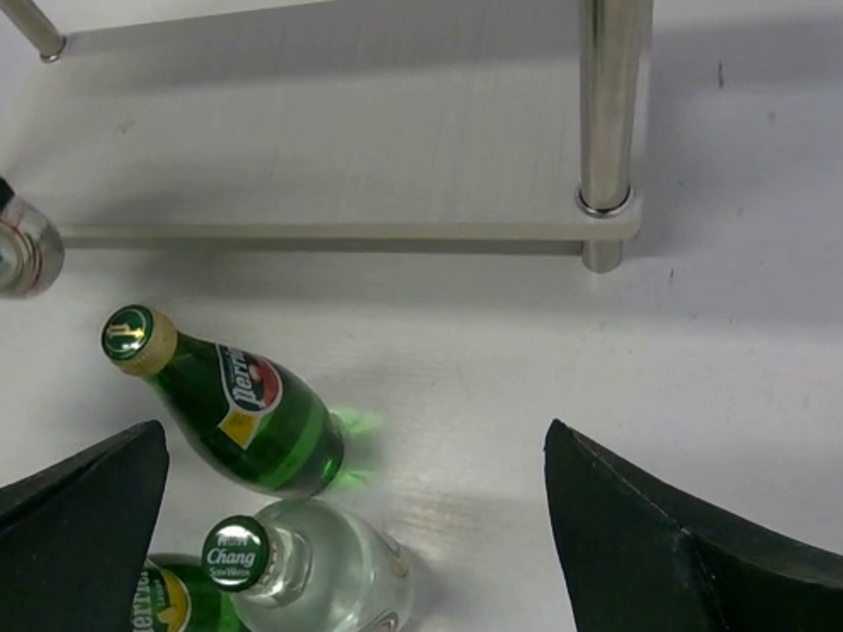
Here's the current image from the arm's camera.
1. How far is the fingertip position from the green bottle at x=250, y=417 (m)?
About 0.179 m from the green bottle at x=250, y=417.
